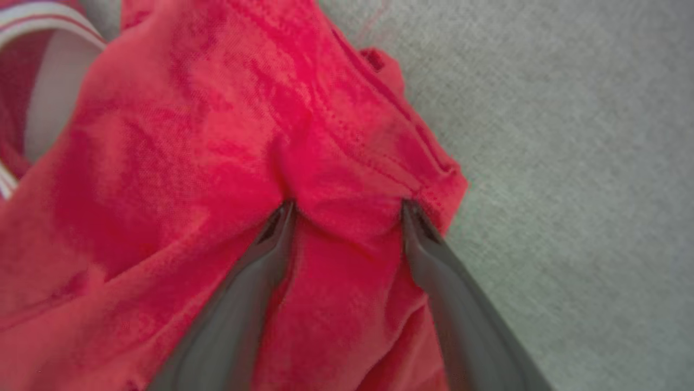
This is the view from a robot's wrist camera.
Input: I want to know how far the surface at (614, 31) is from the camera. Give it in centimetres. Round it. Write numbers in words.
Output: Eight centimetres.
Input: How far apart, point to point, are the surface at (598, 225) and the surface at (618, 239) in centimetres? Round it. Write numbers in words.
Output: One centimetre.
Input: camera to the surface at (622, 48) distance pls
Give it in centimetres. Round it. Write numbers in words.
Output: Eight centimetres.
